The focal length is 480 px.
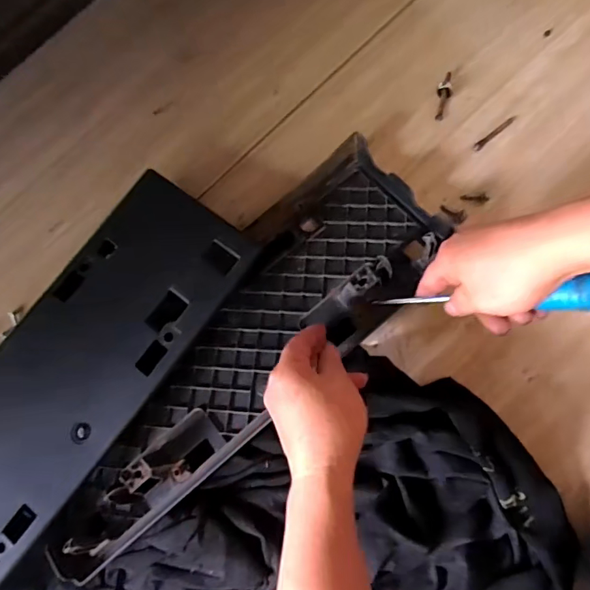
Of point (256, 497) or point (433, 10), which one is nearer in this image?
point (256, 497)

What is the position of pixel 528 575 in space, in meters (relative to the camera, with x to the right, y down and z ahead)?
(0.213, 0.256, 0.437)

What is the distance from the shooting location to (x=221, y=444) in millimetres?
439

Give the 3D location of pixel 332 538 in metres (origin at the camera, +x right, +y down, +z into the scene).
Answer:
(0.023, 0.153, 0.302)

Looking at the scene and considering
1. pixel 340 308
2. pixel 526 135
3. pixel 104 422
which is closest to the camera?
pixel 104 422

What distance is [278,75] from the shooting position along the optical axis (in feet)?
1.802

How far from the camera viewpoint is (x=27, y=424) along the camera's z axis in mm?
431

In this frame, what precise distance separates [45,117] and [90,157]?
151mm

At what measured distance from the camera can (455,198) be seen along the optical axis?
0.510m

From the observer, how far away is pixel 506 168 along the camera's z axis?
510 mm

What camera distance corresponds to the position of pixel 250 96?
543 mm

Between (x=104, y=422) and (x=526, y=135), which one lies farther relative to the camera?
(x=526, y=135)

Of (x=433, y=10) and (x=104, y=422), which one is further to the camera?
(x=433, y=10)

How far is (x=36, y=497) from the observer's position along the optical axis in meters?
0.416

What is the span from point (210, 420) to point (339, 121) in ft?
1.146

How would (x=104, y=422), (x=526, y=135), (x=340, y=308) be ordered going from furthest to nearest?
(x=526, y=135), (x=340, y=308), (x=104, y=422)

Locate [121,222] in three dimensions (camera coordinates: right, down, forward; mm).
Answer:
(-169, -70, 468)

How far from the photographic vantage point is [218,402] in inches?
17.81

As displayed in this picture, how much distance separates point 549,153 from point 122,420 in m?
0.506

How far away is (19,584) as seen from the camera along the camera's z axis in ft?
1.477

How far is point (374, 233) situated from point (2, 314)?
1.311ft

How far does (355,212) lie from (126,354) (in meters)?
0.262

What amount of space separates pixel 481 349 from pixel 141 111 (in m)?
0.444
